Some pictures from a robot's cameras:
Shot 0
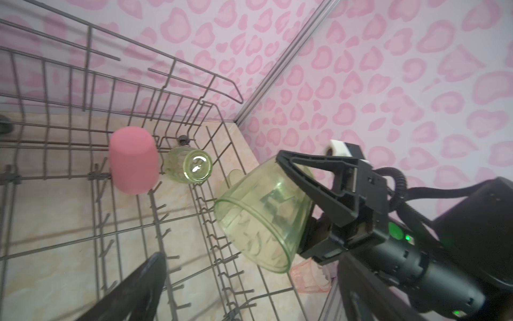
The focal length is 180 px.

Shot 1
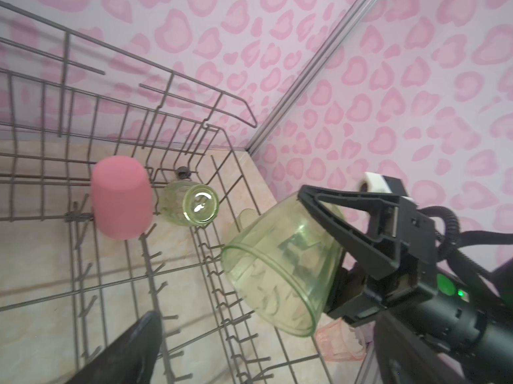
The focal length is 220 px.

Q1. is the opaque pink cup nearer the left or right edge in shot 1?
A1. left

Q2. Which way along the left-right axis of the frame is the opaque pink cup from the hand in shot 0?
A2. left

